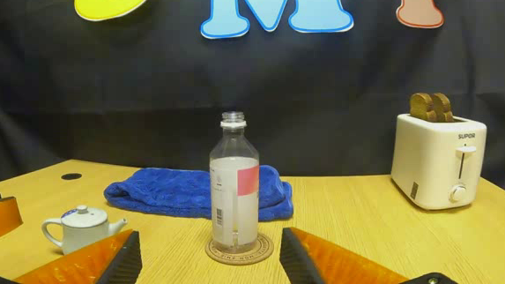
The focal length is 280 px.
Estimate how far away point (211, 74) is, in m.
0.610
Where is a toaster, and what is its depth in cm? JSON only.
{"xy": [441, 148], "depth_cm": 31.3}
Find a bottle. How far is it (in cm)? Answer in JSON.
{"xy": [233, 159], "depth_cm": 29.9}
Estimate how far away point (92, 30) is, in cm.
68.5
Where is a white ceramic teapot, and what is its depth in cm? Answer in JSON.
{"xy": [85, 225], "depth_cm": 27.0}
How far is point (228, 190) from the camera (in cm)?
30.0
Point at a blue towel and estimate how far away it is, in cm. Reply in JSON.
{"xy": [170, 192], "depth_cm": 47.6}
